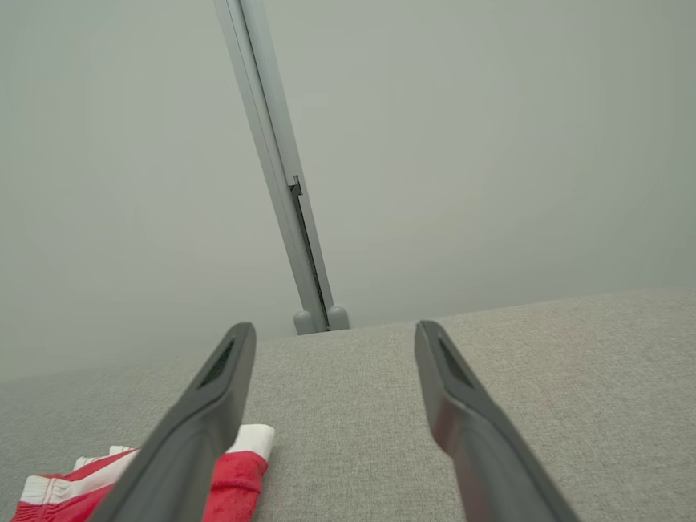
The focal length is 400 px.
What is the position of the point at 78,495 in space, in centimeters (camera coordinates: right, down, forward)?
(-17.1, 14.8, 22.4)

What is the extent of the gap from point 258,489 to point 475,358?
0.706ft

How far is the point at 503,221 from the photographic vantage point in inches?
28.35

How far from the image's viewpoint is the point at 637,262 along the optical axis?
2.401ft

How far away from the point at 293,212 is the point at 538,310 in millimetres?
467

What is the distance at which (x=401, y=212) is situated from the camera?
0.723 metres

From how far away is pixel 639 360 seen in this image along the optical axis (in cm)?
31.2

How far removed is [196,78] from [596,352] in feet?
2.262

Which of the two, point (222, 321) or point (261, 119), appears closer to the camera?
point (261, 119)

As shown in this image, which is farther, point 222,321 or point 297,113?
point 222,321

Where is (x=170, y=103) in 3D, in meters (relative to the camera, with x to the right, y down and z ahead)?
(-0.307, -0.270, 0.685)

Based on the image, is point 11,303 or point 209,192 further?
point 11,303

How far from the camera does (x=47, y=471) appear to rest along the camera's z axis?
0.300 m

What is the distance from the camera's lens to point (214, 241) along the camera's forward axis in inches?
29.97

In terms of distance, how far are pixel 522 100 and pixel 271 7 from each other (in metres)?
0.418

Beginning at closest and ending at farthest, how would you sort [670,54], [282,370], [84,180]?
1. [282,370]
2. [670,54]
3. [84,180]

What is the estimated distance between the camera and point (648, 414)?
0.855 ft

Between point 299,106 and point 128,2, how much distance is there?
315mm

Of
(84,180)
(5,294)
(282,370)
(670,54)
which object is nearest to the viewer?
(282,370)

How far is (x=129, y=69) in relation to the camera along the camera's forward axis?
66.9 centimetres

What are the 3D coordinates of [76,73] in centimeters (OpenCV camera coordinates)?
(-46.8, -32.4, 67.3)

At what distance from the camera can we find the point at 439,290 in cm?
76.9

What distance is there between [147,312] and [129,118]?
385mm
